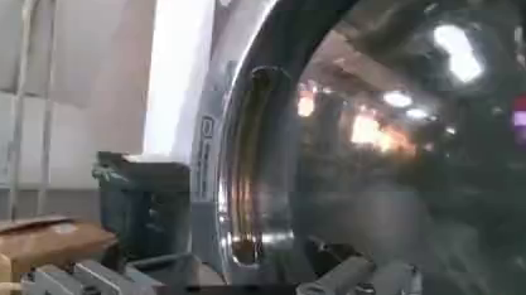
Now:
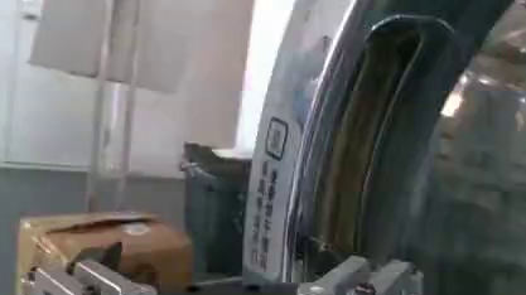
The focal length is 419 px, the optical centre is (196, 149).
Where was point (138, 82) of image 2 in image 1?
[53, 97]
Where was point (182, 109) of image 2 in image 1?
[87, 120]
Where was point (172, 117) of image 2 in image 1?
[77, 129]
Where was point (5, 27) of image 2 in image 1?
out of view
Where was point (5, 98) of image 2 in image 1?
out of view
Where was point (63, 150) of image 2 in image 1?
out of view
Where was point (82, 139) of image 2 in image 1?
out of view
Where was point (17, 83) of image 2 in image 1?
out of view
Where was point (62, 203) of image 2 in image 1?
out of view
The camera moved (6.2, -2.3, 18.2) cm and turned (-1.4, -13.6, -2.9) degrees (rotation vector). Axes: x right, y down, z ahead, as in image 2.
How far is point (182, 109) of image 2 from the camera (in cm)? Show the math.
Match in image 1: (87, 120)
Lens distortion: small
With the camera's turn undone = (87, 120) rotated by (1.4, 13.6, 2.9) degrees = (190, 108)
Parallax in x = 190 - 182 = 8 px, too small to triangulate
Depth by eye ≈ 316.6 cm
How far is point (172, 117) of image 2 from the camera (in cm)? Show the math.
Match in image 1: (77, 129)
Lens distortion: small
With the camera's turn undone = (77, 129) rotated by (1.4, 13.6, 2.9) degrees = (181, 116)
Parallax in x = 181 - 172 = 9 px, too small to triangulate
Depth by eye ≈ 315.2 cm
